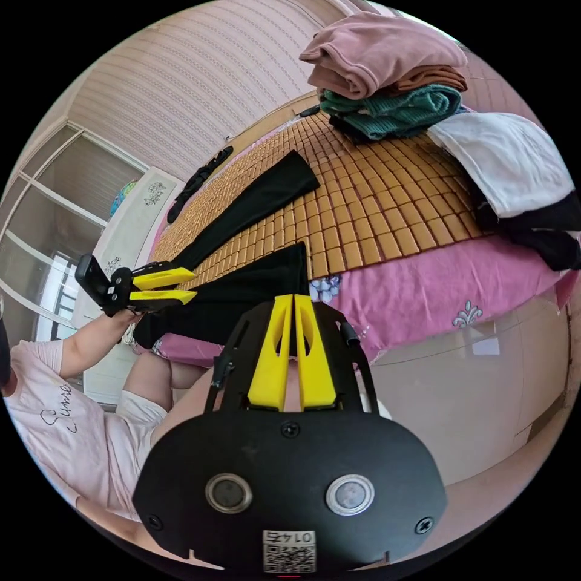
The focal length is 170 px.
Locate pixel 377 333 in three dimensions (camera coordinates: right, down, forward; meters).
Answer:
(0.096, 0.041, 0.172)

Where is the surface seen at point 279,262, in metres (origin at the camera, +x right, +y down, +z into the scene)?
(-0.017, -0.049, 0.245)

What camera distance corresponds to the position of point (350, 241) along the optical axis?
0.651 feet

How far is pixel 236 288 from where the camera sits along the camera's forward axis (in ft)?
0.928

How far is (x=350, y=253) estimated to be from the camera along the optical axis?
0.634 ft

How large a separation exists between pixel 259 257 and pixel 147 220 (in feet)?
5.190

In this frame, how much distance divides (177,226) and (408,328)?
3.634 feet

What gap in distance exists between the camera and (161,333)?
44.8 centimetres

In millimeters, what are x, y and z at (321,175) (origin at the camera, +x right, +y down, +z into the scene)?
(57, -227, 269)

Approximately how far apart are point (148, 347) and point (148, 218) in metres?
1.291

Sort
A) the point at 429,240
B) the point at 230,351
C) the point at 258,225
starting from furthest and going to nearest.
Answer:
the point at 258,225 > the point at 429,240 > the point at 230,351

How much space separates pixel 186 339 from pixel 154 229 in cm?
141.5

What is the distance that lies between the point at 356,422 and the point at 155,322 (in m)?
0.650

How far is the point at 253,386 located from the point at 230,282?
0.253m

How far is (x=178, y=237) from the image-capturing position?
2.185ft

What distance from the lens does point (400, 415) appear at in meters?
0.402

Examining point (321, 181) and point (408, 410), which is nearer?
point (321, 181)

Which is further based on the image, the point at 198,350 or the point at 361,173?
the point at 198,350

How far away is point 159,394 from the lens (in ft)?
1.360

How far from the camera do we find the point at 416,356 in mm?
448

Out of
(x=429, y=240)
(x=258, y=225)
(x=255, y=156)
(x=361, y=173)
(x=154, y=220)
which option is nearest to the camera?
(x=429, y=240)

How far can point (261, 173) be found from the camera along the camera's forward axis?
1.362 feet

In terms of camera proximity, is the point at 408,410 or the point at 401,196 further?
the point at 408,410
